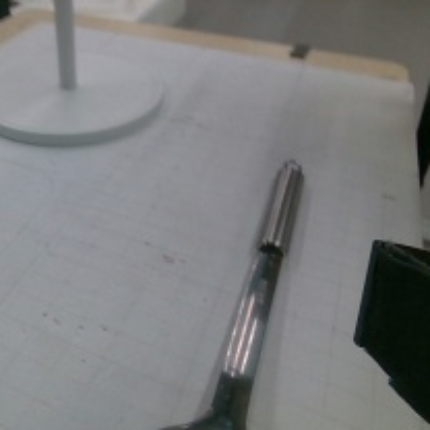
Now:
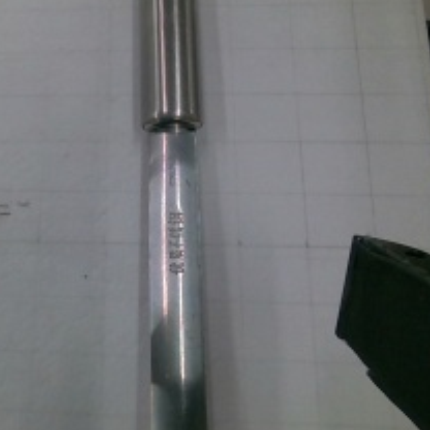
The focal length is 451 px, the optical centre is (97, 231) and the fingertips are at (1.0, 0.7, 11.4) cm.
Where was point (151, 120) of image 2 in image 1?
[262, 243]
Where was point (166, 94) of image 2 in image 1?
[273, 232]
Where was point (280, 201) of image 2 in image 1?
[322, 305]
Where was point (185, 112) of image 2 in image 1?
[281, 244]
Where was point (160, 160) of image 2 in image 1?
[259, 268]
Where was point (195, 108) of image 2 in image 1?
[286, 245]
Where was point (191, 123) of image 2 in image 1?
[282, 251]
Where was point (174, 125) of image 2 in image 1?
[273, 250]
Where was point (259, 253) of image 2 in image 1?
[305, 323]
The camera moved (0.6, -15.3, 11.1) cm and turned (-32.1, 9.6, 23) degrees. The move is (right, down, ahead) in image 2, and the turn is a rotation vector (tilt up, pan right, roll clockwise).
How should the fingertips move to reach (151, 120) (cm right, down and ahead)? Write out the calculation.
Same point in image 1: (262, 243)
Lens distortion: small
Without the rotation = (262, 243) rotated by (32.1, -9.6, -23) degrees = (138, -88)
Shift in y = -88 - 120 = -208 px
Pixels from centre = -88 - 231 = -319 px
Depth = (focal length * move down - pixels from centre * move ahead) / shift = (451 * (-15.3) - (-319) * 11.1) / (-208) = (-6900.3 - (-3540.9)) / (-208) = -3359.4 / (-208) = 16.2 cm
Right of the camera = (x - centre x) * depth / focal length = (151 - 97) * 16.2 / 451 = 1.9 cm
Down from the camera = (y - centre y) * depth / focal length = (120 - 231) * 16.2 / 451 = -4.0 cm
Offset = (right, down, depth) - fingertips = (1.9, -4.0, 16.2) - (1.0, 0.7, 11.4) = (0.9, -4.7, 4.8) cm
Would closing now pinch that exact spot? no
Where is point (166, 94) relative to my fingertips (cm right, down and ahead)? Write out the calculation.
Same point in image 1: (273, 232)
Lens distortion: small
Without the rotation = (273, 232) rotated by (32.1, -9.6, -23) degrees = (147, -107)
Shift in y = -107 - 94 = -201 px
Pixels from centre = -107 - 231 = -338 px
Depth = (focal length * move down - pixels from centre * move ahead) / shift = (451 * (-15.3) - (-338) * 11.1) / (-201) = (-6900.3 - (-3751.8)) / (-201) = -3148.5 / (-201) = 15.7 cm
Right of the camera = (x - centre x) * depth / focal length = (166 - 97) * 15.7 / 451 = 2.4 cm
Down from the camera = (y - centre y) * depth / focal length = (94 - 231) * 15.7 / 451 = -4.8 cm
Offset = (right, down, depth) - fingertips = (2.4, -4.8, 15.7) - (1.0, 0.7, 11.4) = (1.4, -5.5, 4.3) cm
Would closing now pinch that exact spot? no
